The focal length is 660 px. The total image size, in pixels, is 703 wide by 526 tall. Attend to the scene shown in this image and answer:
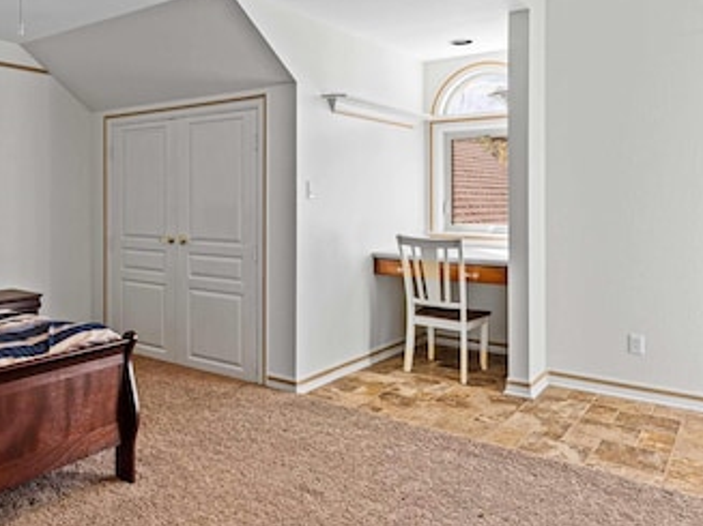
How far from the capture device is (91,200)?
5179 millimetres

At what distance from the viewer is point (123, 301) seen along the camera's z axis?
5076 millimetres

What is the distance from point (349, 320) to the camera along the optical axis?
15.7 feet

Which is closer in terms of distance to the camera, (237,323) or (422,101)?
(237,323)

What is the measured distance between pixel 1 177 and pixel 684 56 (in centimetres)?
453

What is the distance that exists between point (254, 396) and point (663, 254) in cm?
258

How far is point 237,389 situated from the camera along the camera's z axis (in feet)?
13.9

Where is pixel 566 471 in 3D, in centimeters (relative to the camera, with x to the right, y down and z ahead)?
(94, 92, 327)

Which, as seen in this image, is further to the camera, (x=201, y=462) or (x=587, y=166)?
(x=587, y=166)

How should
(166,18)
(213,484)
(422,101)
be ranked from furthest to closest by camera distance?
(422,101)
(166,18)
(213,484)

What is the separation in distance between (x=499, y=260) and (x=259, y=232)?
1621 millimetres

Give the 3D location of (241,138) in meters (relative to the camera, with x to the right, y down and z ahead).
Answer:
(-0.74, -0.84, 4.32)

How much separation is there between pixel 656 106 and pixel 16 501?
4.02 meters

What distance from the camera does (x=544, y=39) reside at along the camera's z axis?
4431mm

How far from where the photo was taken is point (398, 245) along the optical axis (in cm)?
492

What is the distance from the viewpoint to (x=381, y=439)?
352 cm

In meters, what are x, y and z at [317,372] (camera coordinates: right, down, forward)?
(-0.25, 0.71, 4.42)

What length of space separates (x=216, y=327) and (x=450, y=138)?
2578 millimetres

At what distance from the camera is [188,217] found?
4610 millimetres

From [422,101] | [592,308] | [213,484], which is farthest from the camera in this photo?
[422,101]

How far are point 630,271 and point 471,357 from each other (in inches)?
55.3

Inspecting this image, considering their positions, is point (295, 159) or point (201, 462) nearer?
point (201, 462)

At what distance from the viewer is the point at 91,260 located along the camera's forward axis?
17.1 ft
